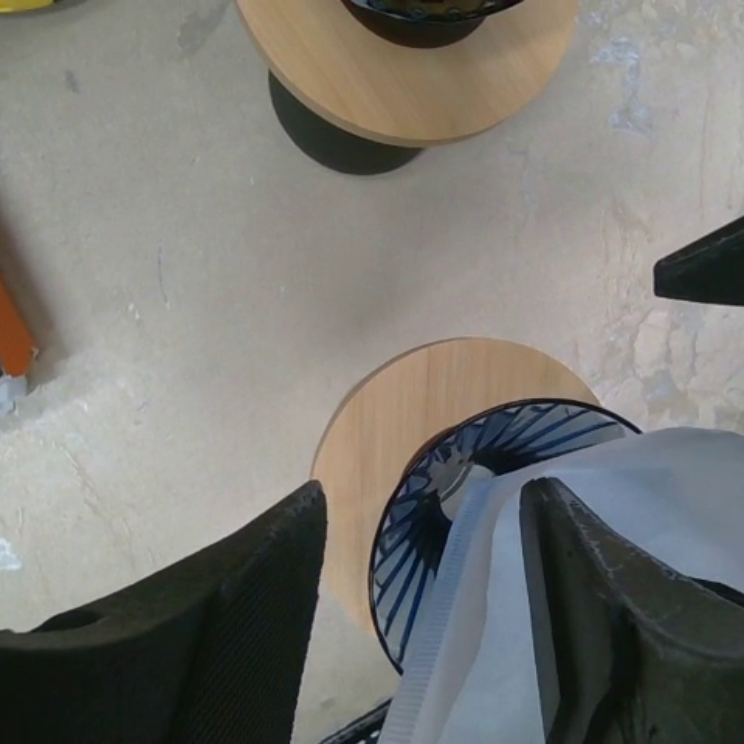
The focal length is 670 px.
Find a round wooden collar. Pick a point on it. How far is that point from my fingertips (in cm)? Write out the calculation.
Where the fingertips would meet: at (434, 487), depth ≈ 14.8 cm
Round wooden collar: at (408, 96), depth ≈ 22.1 cm
Forward = object depth - fingertip depth = 22.1 - 14.8 = 7.3 cm
Right of the fingertips ≈ -1.3 cm
Down from the fingertips ≈ -11.8 cm
Total distance = √(forward² + right² + down²) = √(7.3² + (-1.3)² + (-11.8)²) = 13.9 cm
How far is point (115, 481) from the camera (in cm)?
33.7
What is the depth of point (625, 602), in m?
0.08
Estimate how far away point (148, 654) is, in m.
0.06
